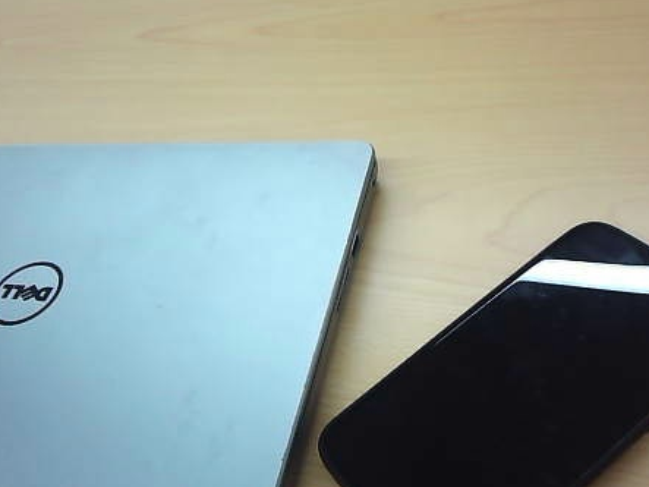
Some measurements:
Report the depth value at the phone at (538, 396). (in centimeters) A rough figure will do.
25 cm
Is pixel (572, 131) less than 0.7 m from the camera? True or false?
true
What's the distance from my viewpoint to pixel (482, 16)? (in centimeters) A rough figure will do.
45 cm
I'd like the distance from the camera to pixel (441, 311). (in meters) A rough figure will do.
0.30 m
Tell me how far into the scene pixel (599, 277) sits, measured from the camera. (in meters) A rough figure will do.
0.28 m
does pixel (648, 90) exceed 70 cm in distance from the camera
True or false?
false
